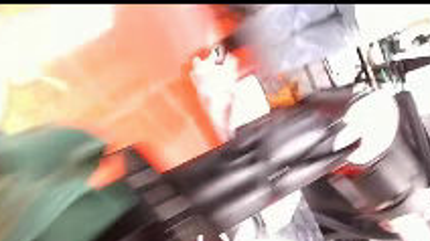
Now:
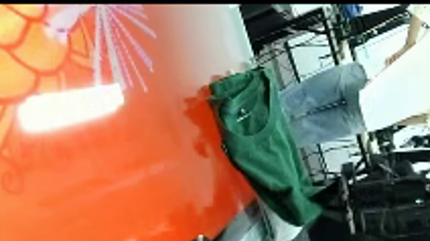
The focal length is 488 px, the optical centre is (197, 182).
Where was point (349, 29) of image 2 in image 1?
out of view
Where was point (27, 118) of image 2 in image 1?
out of view
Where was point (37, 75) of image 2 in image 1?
out of view
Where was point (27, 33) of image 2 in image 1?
out of view
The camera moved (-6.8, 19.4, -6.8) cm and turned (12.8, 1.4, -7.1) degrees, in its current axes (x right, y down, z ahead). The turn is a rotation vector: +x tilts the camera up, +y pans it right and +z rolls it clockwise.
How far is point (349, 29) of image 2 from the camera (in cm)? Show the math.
Match in image 1: out of view, so can't triangulate
Depth ~ 257.9 cm
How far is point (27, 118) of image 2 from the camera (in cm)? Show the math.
Match in image 1: out of view, so can't triangulate
Depth ~ 47.0 cm
